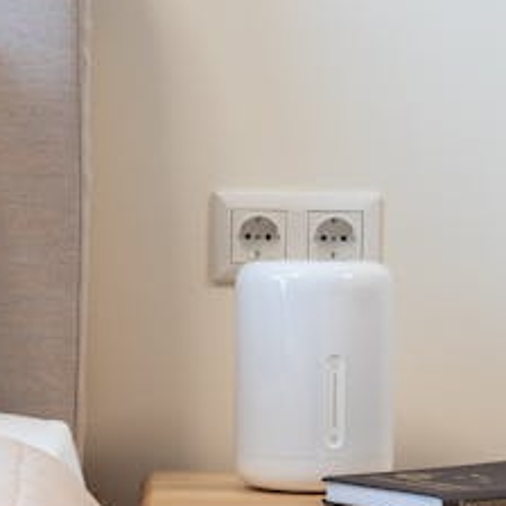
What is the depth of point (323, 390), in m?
1.604
